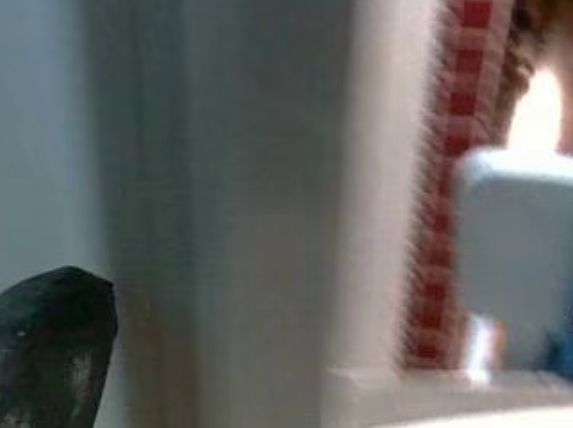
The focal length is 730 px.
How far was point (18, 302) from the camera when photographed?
7.9 cm

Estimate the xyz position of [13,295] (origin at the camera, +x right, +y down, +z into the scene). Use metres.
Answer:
(-0.031, 0.009, 0.081)

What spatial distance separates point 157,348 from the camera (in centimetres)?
11.1

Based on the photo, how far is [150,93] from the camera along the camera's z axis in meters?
0.09

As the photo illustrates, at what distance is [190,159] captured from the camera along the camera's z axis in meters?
0.10

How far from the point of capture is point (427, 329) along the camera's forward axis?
3.045ft

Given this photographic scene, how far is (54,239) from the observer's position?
4.22 inches

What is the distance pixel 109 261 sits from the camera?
0.10 metres

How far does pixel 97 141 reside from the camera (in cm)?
9.8

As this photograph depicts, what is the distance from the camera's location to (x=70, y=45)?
93mm
